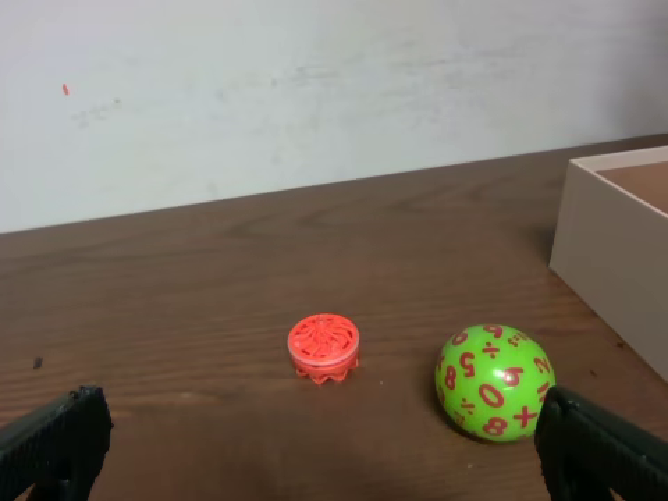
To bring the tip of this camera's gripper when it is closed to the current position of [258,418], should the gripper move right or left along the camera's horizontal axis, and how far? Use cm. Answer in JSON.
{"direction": "left", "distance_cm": 4.6}

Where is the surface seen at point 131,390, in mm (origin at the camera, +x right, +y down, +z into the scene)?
(-150, 103, 327)

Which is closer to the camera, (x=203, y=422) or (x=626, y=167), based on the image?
(x=203, y=422)

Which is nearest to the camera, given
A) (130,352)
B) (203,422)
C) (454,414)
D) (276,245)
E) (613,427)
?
(613,427)

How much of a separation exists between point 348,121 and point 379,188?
93 millimetres

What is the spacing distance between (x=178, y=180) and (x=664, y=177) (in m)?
0.511

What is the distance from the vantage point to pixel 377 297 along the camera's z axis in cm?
39.7

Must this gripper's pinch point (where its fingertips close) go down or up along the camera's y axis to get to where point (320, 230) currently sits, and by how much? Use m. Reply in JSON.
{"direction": "up", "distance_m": 0.057}

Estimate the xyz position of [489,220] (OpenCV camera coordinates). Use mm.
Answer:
(167, -32, 494)

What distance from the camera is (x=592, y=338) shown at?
0.335m

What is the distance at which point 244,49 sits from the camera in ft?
1.682

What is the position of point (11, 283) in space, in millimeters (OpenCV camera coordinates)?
(-348, 35, 470)

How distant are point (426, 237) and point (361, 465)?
10.44 inches

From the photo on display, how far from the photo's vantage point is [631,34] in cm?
57.6

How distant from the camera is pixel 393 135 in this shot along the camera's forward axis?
1.945ft

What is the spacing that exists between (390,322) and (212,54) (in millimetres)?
365

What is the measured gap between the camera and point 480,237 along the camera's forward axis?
46.5cm

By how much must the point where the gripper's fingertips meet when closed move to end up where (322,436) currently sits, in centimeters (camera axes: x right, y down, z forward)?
(-0.3, 8.2, 18.7)

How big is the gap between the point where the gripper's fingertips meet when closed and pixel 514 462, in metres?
0.212

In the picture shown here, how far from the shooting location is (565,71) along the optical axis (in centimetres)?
58.7

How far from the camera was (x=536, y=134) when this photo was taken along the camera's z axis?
24.56 inches

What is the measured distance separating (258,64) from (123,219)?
0.862 ft

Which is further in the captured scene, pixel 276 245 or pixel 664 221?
pixel 276 245

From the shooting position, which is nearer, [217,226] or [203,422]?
[203,422]

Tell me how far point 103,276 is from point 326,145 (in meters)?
0.308

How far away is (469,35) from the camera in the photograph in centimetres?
54.6

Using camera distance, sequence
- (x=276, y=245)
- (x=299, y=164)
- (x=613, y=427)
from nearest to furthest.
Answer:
1. (x=613, y=427)
2. (x=276, y=245)
3. (x=299, y=164)
